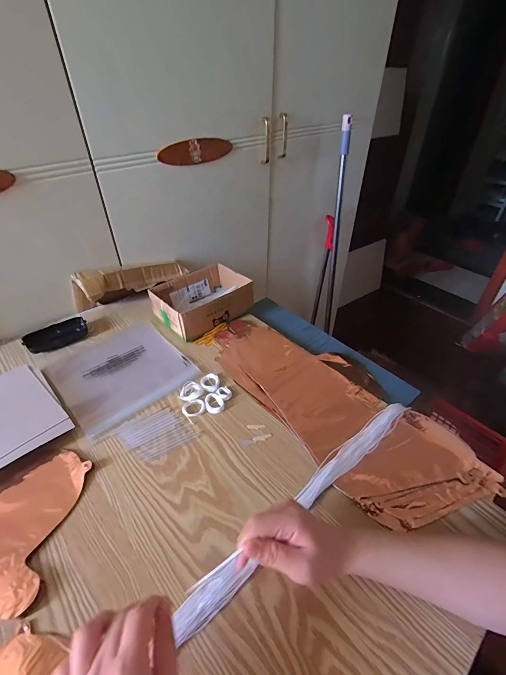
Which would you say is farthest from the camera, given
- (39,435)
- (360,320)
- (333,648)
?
(360,320)

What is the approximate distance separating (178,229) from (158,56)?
0.39m

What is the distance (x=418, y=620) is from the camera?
32.8 cm

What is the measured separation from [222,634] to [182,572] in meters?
0.07

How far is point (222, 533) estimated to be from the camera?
1.271 feet

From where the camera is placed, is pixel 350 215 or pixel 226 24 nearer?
pixel 226 24

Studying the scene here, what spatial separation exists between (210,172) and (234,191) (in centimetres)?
9.1

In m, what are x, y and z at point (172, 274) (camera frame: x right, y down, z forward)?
(-0.198, -0.155, 0.804)

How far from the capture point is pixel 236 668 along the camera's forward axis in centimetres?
30.0

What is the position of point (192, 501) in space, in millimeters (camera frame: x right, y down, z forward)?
(-76, 207, 414)

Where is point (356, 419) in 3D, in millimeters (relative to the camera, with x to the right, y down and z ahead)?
(162, 128, 512)

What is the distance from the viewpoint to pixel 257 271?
3.421 feet

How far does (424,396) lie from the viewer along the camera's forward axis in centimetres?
89.2

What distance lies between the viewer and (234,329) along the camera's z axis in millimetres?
667

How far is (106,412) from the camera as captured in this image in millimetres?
520

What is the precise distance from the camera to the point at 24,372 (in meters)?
0.55

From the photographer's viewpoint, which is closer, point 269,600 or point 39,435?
point 269,600

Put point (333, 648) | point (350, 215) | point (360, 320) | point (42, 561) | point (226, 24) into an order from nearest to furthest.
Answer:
point (333, 648)
point (42, 561)
point (226, 24)
point (350, 215)
point (360, 320)

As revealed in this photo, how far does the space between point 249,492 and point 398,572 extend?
18.2 centimetres

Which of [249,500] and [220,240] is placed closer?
[249,500]

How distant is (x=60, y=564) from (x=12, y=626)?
0.06 meters

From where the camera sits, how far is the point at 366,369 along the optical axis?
626 millimetres

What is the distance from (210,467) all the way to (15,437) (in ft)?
0.96
